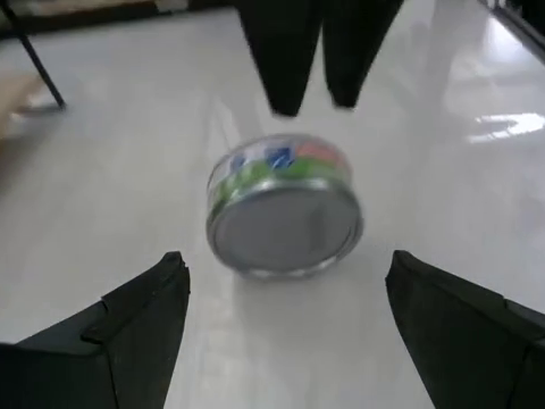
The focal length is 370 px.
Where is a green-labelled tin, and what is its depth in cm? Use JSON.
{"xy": [284, 219], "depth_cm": 18.6}
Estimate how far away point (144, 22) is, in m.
0.59
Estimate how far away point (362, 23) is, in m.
0.18
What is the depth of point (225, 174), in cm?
18.8
